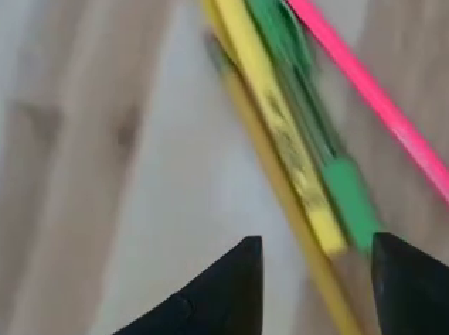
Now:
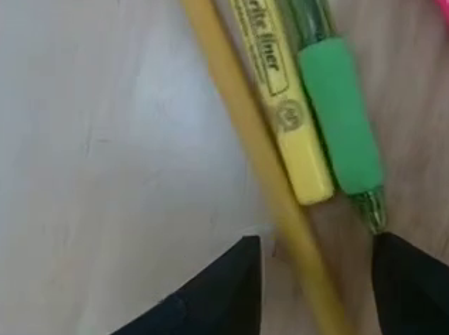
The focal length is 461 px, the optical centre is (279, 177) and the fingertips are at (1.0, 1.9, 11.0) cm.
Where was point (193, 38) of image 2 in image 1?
[256, 157]
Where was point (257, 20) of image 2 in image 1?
[289, 147]
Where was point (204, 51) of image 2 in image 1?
[262, 164]
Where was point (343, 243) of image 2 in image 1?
[358, 285]
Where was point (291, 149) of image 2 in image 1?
[316, 220]
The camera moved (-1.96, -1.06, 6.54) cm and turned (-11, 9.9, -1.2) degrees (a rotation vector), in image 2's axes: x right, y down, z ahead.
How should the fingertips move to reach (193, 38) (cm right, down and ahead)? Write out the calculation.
Same point in image 1: (256, 157)
Lens distortion: small
With the camera's turn undone = (256, 157) rotated by (11, -9.9, 1.2) degrees = (174, 63)
Parallax in y = 63 − 38 = 25 px
Pixels from centre = 63 − 177 = -114 px
Depth = (focal length × move down − pixels from centre × move ahead) ÷ parallax = (461 × (-1.06) − (-114) × 6.54) ÷ 25 = (-488.66 − (-745.56)) ÷ 25 = 256.9 ÷ 25 = 10.3 cm
Right of the camera = (x − centre x) × depth ÷ focal length = (193 − 279) × 10.3 ÷ 461 = -1.9 cm
Down from the camera = (y − centre y) × depth ÷ focal length = (38 − 177) × 10.3 ÷ 461 = -3.1 cm
From the fingertips = (right, down, depth) − fingertips = (-1.9, -3.1, 10.3) − (1.0, 1.9, 11.0) = (-2.9, -5.0, -0.7) cm
If I closed now, would that point be between the fingertips? no
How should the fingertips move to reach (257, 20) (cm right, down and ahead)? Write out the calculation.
Same point in image 1: (289, 147)
Lens distortion: small
With the camera's turn undone = (289, 147) rotated by (11, -9.9, 1.2) degrees = (209, 54)
Parallax in x = 209 − 257 = -48 px
Pixels from centre = 209 − 279 = -70 px
Depth = (focal length × move right − pixels from centre × move ahead) ÷ parallax = (461 × (-1.96) − (-70) × 6.54) ÷ (-48) = (-903.56 − (-457.8)) ÷ (-48) = -445.76 ÷ (-48) = 9.3 cm
Right of the camera = (x − centre x) × depth ÷ focal length = (257 − 279) × 9.3 ÷ 461 = -0.4 cm
Down from the camera = (y − centre y) × depth ÷ focal length = (20 − 177) × 9.3 ÷ 461 = -3.2 cm
From the fingertips = (right, down, depth) − fingertips = (-0.4, -3.2, 9.3) − (1.0, 1.9, 11.0) = (-1.4, -5.1, -1.7) cm
If I closed now, would that point be between the fingertips? no
